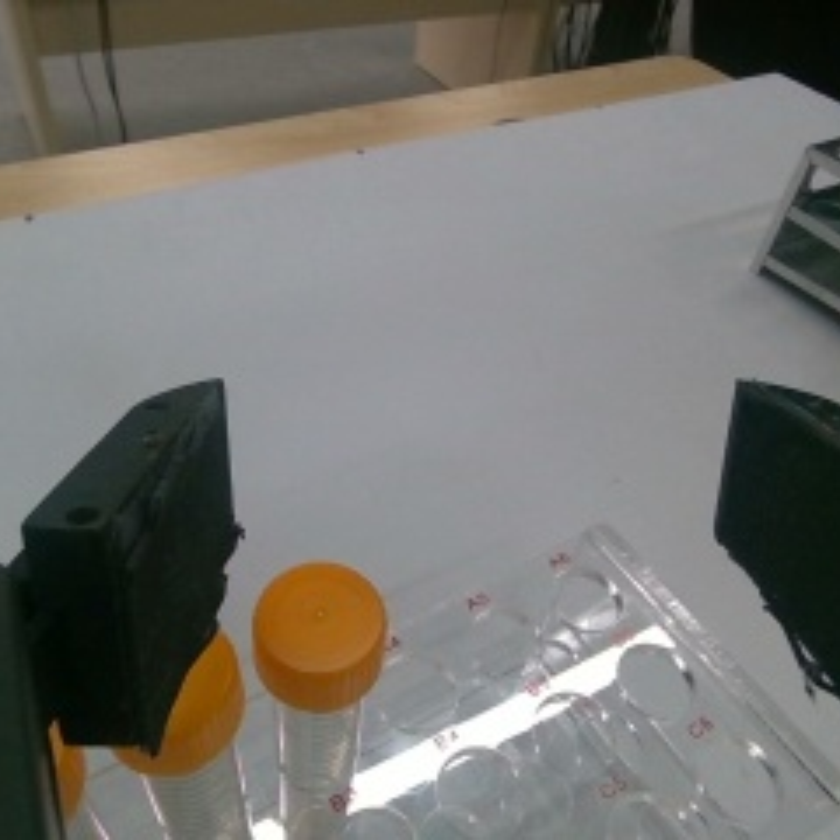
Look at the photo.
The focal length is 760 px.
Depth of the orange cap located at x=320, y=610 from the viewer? I'd estimate 11.8cm.
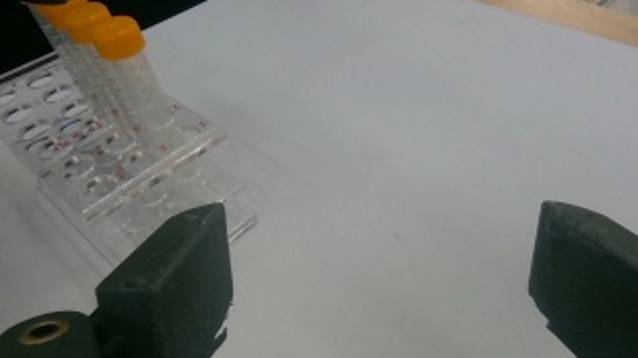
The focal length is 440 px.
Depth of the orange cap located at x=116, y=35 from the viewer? I'd estimate 19.1cm.
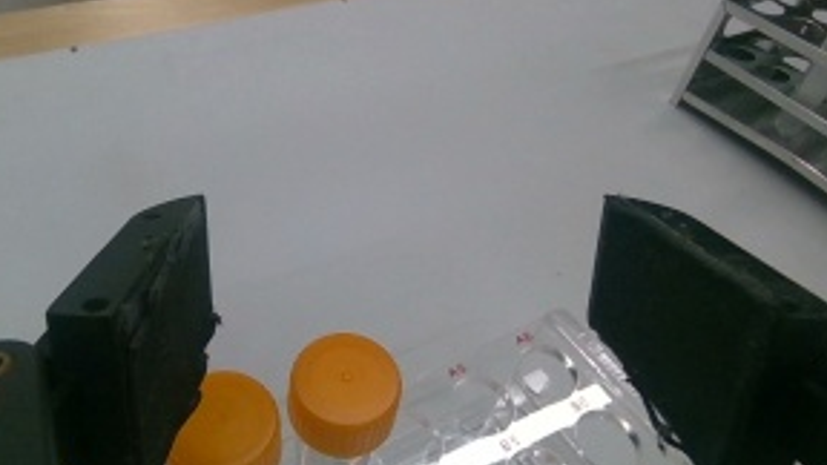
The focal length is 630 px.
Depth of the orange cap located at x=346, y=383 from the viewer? I'd estimate 11.4cm.
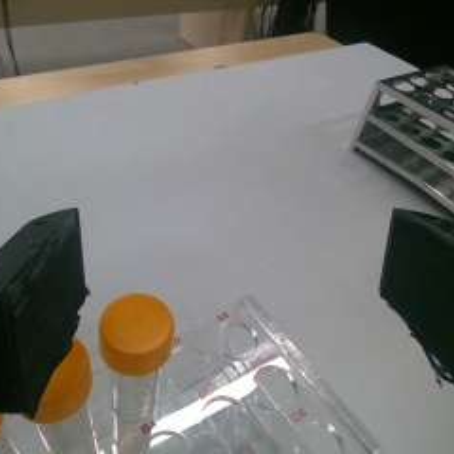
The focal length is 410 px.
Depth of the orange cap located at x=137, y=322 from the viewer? I'd estimate 11.4cm.
